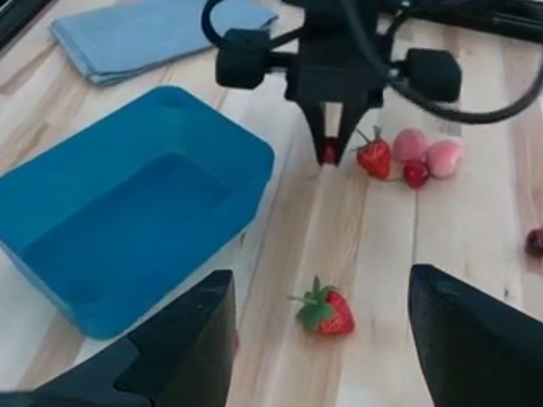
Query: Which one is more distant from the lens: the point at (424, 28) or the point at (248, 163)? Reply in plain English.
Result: The point at (424, 28) is further away.
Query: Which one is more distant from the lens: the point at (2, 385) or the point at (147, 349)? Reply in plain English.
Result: The point at (2, 385) is further away.
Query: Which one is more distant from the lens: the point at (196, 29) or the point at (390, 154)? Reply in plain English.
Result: The point at (196, 29) is further away.
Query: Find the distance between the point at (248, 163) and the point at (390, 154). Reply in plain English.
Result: Roughly 13.9 centimeters.
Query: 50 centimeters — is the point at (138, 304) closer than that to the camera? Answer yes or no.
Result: Yes.
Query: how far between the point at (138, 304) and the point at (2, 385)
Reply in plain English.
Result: It's about 9.7 centimeters.
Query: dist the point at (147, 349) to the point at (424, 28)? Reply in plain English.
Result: It's about 66.9 centimeters.
